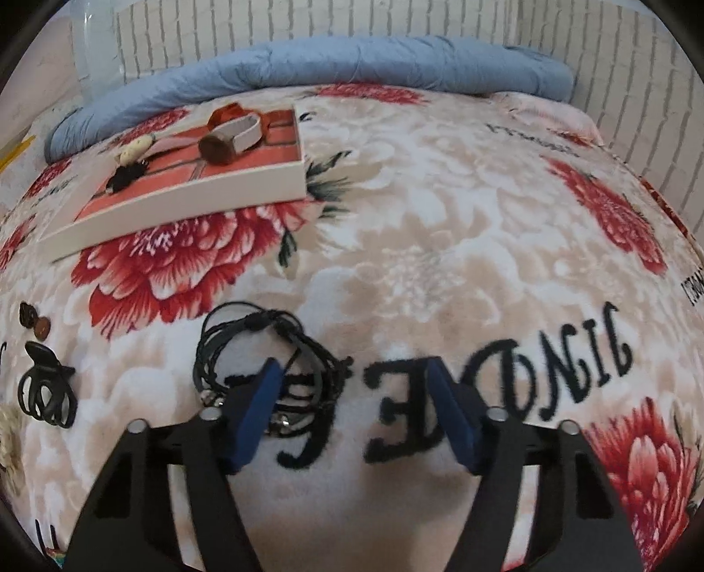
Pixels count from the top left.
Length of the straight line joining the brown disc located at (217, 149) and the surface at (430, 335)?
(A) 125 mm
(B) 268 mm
(B)
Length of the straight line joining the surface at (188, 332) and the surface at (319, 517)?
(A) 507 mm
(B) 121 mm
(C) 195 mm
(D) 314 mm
(B)
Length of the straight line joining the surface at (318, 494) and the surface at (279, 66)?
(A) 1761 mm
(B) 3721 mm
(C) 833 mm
(C)
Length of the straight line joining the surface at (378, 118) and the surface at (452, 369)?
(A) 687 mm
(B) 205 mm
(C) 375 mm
(C)
